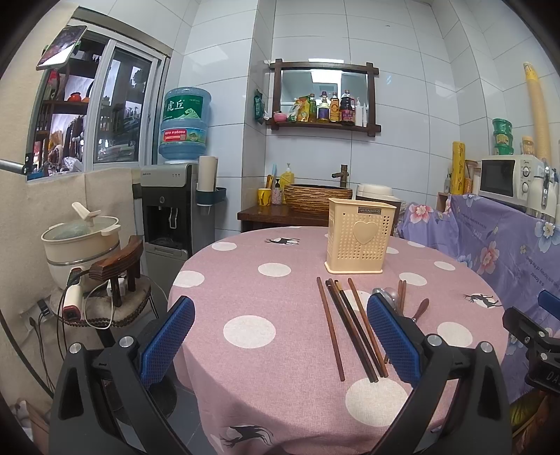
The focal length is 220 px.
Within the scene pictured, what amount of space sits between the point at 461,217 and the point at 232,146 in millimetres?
1382

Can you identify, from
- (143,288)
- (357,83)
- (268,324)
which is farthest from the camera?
(357,83)

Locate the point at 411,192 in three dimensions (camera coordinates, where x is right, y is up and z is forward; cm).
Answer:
(92.5, 29.8, 130.0)

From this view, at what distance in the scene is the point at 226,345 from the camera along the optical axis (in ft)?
0.781

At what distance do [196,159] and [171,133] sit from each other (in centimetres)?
19.7

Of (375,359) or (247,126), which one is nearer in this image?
(375,359)

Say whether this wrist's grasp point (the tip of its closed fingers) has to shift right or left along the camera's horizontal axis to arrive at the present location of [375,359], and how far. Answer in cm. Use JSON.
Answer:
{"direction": "right", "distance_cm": 11.7}

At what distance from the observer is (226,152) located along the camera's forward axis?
1093 mm

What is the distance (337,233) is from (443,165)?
140.4 cm

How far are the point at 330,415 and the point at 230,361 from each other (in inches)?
5.01

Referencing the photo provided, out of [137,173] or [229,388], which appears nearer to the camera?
[229,388]

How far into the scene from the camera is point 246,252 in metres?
0.558

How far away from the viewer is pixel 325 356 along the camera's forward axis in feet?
0.747

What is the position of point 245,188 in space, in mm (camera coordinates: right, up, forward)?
(-201, 261, 1183)

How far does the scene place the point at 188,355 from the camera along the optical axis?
0.220 metres

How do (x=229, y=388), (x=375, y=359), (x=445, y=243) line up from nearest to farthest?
(x=229, y=388), (x=375, y=359), (x=445, y=243)

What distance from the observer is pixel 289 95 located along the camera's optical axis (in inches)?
51.66

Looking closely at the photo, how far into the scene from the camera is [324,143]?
134.9 centimetres

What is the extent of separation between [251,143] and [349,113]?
64.5cm

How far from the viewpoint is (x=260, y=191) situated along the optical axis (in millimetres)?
1341

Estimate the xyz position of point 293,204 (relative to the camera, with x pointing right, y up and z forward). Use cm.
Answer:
(6.9, 15.7, 112.3)

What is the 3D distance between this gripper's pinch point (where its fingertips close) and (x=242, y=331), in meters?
0.176

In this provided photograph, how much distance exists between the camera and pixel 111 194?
77.3 centimetres

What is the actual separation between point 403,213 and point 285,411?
3.648 feet

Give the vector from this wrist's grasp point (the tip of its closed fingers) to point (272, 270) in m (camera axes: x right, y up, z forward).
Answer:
(-0.017, -0.042, 0.331)

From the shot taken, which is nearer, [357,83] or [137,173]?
[137,173]

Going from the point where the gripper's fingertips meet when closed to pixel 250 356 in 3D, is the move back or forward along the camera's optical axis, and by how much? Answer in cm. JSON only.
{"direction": "forward", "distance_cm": 9.4}
